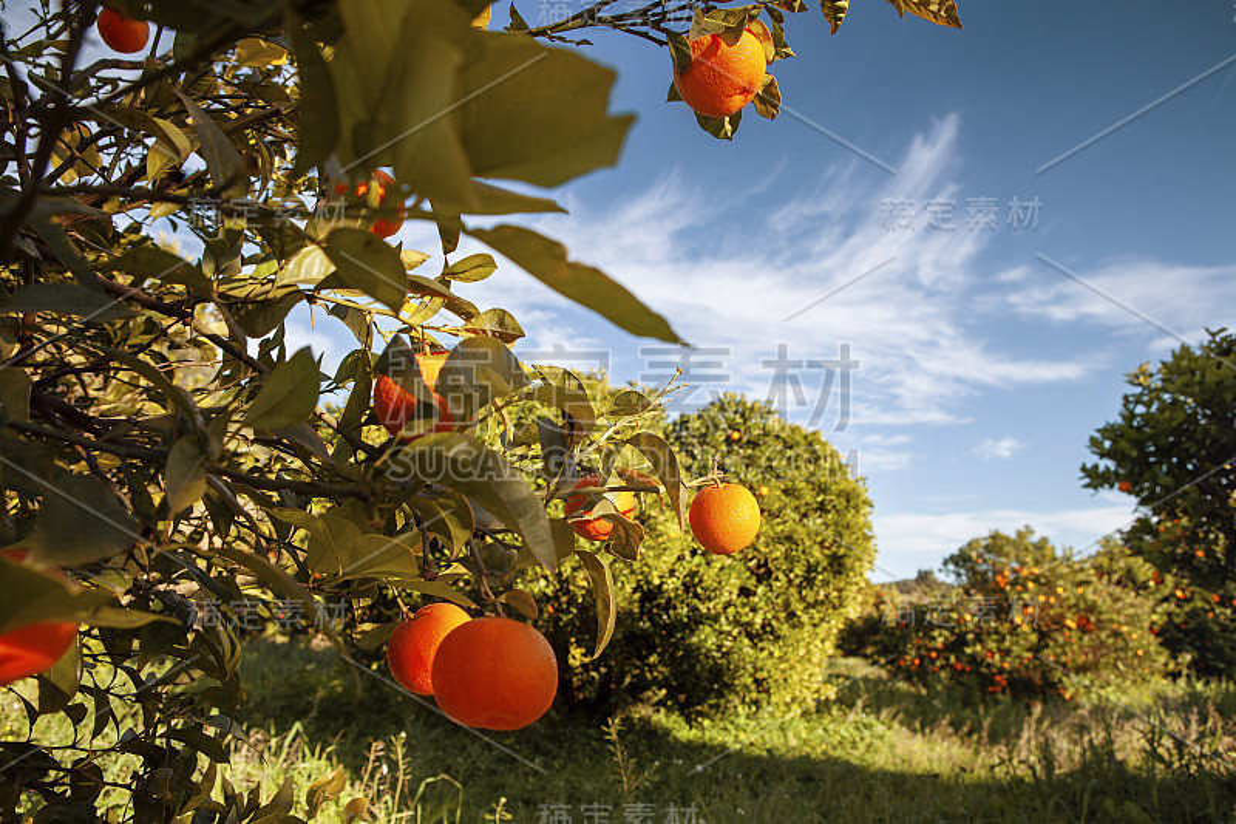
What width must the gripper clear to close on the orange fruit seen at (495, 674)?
7.9 cm
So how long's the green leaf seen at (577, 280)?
9.7 cm
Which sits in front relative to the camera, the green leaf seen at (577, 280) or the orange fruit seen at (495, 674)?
the green leaf
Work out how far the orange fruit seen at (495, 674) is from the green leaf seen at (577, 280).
29.4 cm
